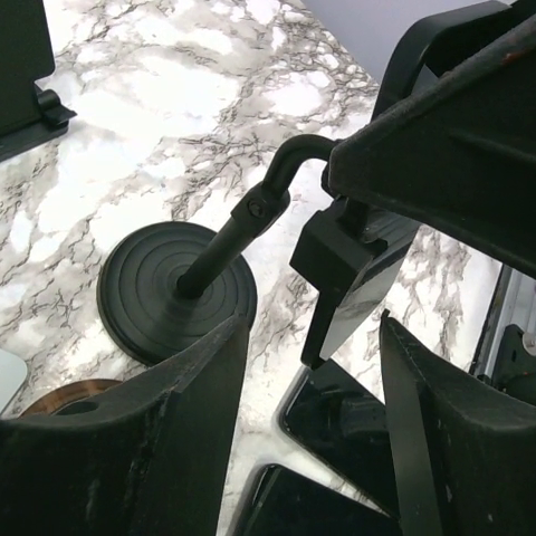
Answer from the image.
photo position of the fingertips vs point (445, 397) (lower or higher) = higher
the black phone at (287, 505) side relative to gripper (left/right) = left
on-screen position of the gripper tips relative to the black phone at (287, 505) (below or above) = above
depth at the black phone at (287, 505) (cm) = 30
